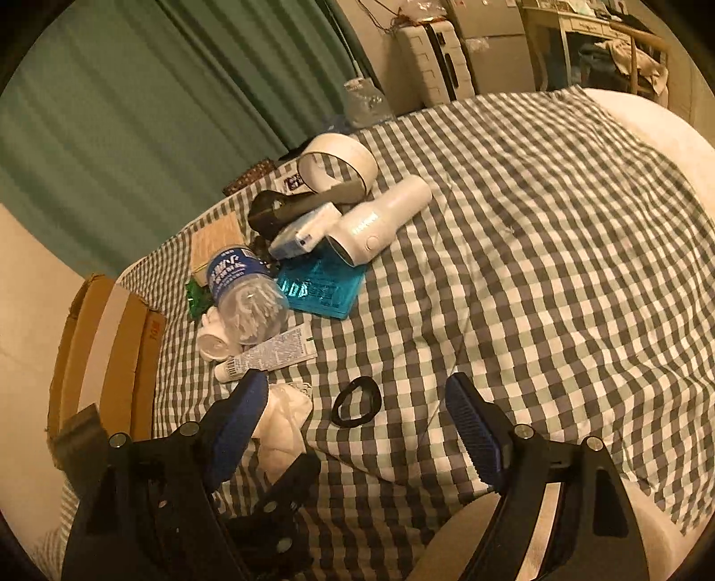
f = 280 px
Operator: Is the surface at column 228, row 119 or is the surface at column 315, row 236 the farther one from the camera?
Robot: The farther one is the surface at column 228, row 119.
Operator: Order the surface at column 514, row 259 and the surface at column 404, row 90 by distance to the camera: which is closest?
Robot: The surface at column 514, row 259 is nearer.
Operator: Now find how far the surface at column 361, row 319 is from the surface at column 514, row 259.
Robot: Approximately 12.1 cm.
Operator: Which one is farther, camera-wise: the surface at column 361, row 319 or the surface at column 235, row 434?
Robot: My answer is the surface at column 361, row 319.
